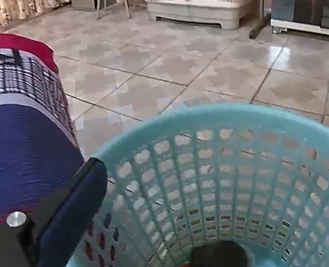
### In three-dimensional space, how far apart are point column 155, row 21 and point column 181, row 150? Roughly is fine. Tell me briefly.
Around 78 in.

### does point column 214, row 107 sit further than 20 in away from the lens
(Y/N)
N

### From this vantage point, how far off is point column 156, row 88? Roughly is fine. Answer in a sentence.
That's 52 in.

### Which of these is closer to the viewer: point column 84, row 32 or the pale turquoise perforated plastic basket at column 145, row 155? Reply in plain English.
Going with the pale turquoise perforated plastic basket at column 145, row 155.

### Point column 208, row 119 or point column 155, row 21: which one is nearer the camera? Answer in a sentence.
Point column 208, row 119 is closest.

